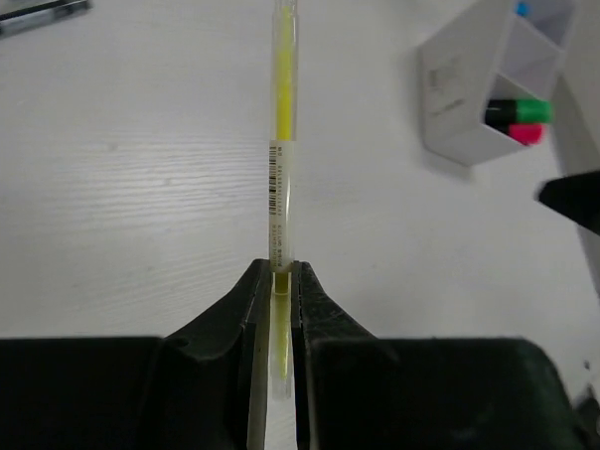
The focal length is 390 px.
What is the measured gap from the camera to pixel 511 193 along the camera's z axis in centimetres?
52.0

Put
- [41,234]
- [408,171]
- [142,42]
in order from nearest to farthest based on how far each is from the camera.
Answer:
1. [41,234]
2. [142,42]
3. [408,171]

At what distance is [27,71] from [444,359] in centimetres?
29.2

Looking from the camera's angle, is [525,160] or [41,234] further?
[525,160]

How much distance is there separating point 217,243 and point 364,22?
0.30m

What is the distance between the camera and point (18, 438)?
29 millimetres

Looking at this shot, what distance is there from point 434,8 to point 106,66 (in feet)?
1.42

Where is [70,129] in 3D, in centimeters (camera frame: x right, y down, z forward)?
(-14.5, -6.0, 24.3)

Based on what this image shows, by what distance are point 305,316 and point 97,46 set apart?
264 millimetres

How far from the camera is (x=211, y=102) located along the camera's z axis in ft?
0.99

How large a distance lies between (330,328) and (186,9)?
311mm

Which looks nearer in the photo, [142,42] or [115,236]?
[115,236]

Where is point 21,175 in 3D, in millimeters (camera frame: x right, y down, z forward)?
(-163, -29, 224)

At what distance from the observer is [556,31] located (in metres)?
0.42

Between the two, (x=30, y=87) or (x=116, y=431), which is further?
(x=30, y=87)

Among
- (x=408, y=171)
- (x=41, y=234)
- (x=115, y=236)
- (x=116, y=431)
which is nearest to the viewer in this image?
(x=116, y=431)

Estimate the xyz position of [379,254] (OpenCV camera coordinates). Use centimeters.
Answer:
(7.5, 2.8, 36.6)

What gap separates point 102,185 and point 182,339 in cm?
20.7

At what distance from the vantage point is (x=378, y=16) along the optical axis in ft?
1.44

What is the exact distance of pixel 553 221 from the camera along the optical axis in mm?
572

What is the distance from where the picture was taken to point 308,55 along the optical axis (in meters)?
0.37

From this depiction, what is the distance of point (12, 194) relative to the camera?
0.22 metres

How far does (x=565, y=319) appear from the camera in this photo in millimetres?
532
